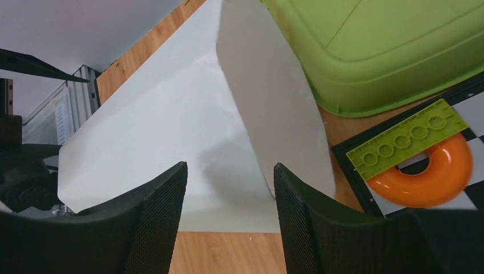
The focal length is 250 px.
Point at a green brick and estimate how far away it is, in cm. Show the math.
Pixel: (436, 123)
Endpoints: (398, 123), (414, 154)
Apparent size = √((414 − 398)² + (154 − 123)²) = 35 px
Actual size ≈ 3.2 cm
Depth = focal length × actual size ÷ apparent size = 250 × 3.2 ÷ 35 = 22.9 cm
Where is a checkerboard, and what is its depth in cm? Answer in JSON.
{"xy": [464, 96], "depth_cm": 23.9}
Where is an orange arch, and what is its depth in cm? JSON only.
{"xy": [426, 189], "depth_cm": 22.7}
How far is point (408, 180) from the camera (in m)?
0.236
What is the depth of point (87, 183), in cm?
25.9
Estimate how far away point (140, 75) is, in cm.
22.1
